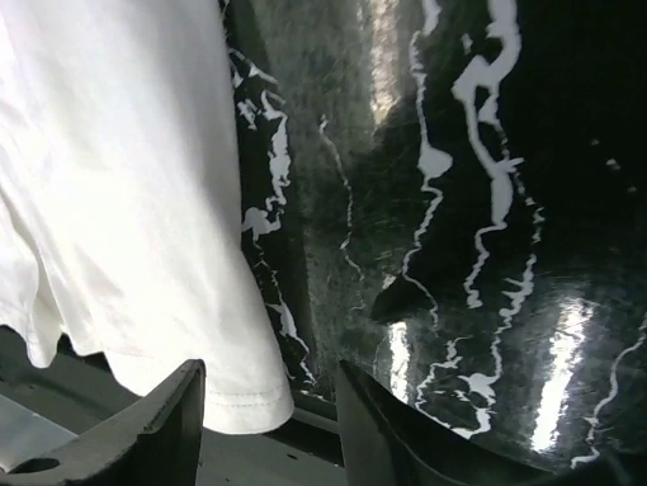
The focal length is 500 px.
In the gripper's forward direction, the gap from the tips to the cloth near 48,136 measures 53 mm.
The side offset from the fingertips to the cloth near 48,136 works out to 66 mm left.
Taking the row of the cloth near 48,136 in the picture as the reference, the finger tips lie below it.
